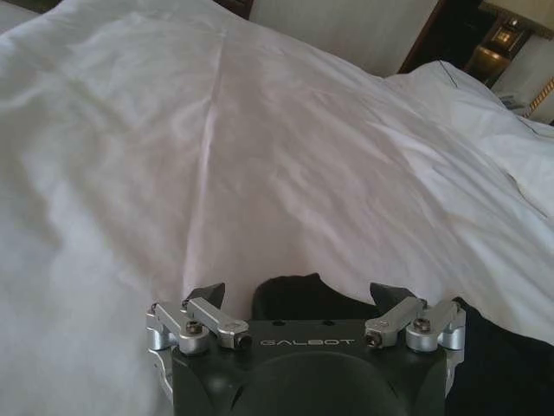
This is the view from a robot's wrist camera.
Looking through the camera, pixel column 304, row 285 is about 30 cm away.
Pixel column 304, row 285 and pixel column 241, row 79 sit about 46 cm from each other.
The image puts pixel column 366, row 17 at a depth of 298 cm.
Measured from the camera, pixel column 138, row 211 is 28 cm away.
Comparing how far pixel column 85, row 191 and pixel column 241, row 79 are from the camera, the nearer is pixel column 85, row 191.
Between pixel column 490, row 295 and pixel column 157, row 393, the greater distance from the camera belongs to pixel column 490, row 295.
